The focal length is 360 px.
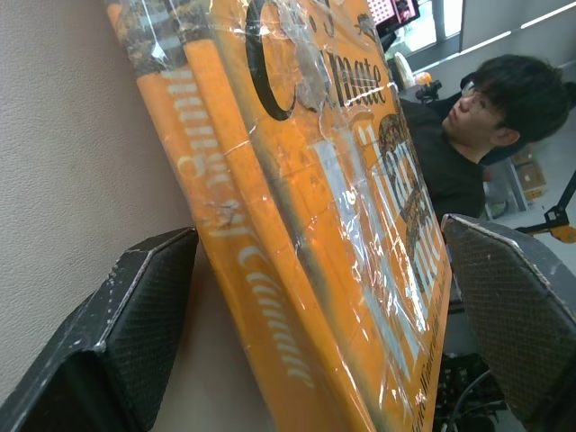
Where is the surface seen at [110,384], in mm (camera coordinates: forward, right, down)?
(60, -31, 29)

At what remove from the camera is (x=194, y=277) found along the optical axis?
10.4cm

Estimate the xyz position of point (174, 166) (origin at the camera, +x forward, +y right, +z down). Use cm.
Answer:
(8.1, -2.6, -1.2)

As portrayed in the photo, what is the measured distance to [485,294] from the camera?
0.262 feet

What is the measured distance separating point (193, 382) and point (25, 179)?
64 mm

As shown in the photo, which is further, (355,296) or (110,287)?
(355,296)

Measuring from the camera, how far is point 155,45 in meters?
0.08

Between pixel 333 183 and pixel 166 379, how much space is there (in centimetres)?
6.9

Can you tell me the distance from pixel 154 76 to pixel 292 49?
0.145ft

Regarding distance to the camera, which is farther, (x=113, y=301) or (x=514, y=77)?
(x=514, y=77)

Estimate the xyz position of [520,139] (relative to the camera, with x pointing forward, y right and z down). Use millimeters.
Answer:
(943, 626, -209)

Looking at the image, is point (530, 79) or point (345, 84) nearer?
point (345, 84)

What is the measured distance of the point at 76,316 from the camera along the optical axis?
63 mm

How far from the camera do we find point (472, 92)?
946mm

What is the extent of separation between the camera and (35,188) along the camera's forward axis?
0.263 feet

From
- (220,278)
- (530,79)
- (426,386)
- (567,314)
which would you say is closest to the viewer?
(567,314)

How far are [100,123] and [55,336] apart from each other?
0.06 meters

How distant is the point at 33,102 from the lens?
86 mm

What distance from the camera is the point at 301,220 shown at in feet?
0.27

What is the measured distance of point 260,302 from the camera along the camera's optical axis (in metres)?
0.08

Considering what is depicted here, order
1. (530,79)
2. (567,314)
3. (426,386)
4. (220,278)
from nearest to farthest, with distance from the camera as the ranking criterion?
(567,314)
(220,278)
(426,386)
(530,79)

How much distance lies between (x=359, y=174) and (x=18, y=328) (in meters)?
0.11

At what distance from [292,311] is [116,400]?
0.04 m
